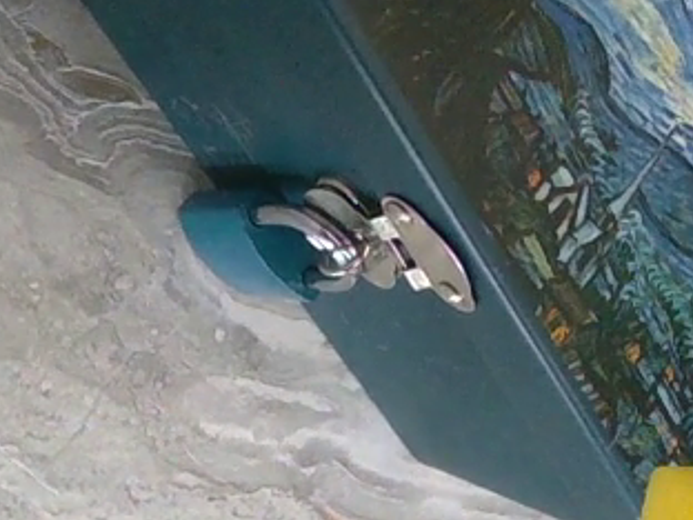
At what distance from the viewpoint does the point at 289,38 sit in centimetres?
11.8

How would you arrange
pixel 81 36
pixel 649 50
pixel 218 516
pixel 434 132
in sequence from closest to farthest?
1. pixel 434 132
2. pixel 649 50
3. pixel 81 36
4. pixel 218 516

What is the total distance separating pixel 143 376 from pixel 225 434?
2.4 cm

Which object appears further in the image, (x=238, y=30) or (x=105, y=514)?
(x=105, y=514)

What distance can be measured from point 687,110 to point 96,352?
116mm

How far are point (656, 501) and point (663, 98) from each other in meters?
0.074

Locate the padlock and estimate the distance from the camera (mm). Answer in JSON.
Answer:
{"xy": [249, 250], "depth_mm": 162}

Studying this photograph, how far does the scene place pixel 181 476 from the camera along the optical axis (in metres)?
0.182

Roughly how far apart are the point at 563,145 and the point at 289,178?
0.047m

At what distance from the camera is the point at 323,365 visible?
0.201 metres

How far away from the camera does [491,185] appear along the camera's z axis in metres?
0.124

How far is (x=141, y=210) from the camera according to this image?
0.172m

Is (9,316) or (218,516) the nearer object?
(9,316)

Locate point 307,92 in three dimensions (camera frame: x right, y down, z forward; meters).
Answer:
(-0.006, -0.024, 0.126)

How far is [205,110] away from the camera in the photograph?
0.157 m

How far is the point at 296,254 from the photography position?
164mm

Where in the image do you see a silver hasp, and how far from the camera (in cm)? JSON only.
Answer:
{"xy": [412, 250], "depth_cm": 13.4}

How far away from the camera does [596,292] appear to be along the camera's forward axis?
0.138 meters

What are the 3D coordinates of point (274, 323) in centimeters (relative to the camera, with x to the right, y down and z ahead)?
(-1.6, 1.4, 19.2)
